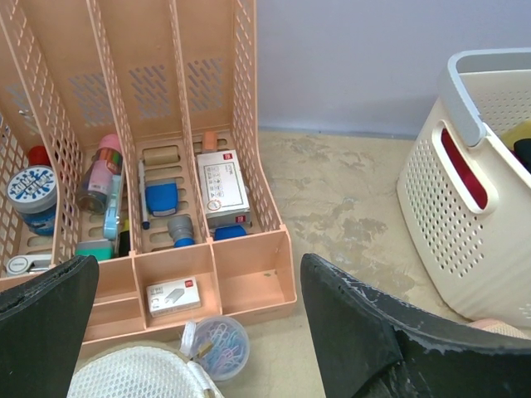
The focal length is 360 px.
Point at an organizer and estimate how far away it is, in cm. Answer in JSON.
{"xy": [485, 230], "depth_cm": 33.2}
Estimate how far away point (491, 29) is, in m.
0.47
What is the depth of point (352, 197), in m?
0.52
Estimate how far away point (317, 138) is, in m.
0.60
